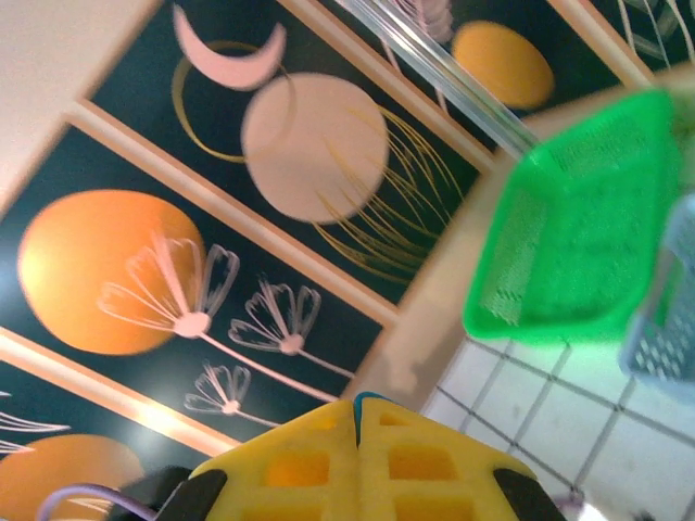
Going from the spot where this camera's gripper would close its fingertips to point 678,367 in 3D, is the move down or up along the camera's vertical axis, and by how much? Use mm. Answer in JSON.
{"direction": "down", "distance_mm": 67}

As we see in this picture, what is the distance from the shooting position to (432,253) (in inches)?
32.23

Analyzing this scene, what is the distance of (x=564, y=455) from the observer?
0.492 metres

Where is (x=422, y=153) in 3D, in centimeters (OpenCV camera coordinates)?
(14.1, -20.7, 79.5)

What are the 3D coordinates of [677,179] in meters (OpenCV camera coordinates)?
(0.431, -0.112, 0.555)

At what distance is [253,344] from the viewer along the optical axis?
29.08 inches

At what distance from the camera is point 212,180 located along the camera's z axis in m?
0.696

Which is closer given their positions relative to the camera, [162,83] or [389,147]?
[162,83]

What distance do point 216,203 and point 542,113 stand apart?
0.583 m

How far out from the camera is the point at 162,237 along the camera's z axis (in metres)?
0.681

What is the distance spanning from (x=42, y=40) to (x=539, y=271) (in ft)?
2.692

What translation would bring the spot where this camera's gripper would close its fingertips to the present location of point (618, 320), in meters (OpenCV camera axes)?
(0.270, 0.021, 0.333)

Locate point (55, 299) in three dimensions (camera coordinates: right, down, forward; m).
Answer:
(-0.442, 0.052, 0.644)

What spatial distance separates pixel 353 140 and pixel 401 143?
9.1 centimetres

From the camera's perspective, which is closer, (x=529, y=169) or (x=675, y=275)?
(x=675, y=275)

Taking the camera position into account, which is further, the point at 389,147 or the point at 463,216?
the point at 463,216

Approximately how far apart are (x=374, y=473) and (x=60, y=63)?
766 mm

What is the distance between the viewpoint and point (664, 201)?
466 millimetres

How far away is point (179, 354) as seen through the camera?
0.705 meters

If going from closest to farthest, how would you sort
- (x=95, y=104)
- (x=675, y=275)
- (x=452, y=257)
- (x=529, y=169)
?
(x=675, y=275)
(x=95, y=104)
(x=529, y=169)
(x=452, y=257)

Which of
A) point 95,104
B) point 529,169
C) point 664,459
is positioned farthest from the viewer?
point 529,169

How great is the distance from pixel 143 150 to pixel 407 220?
46.0 cm

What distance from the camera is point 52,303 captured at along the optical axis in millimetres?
644

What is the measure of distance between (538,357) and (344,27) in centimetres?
61.7

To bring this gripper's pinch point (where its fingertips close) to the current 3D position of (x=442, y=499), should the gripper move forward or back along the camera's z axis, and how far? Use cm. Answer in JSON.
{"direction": "back", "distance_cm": 3.4}

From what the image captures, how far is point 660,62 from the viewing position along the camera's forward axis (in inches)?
20.99

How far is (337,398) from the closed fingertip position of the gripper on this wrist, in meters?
0.728
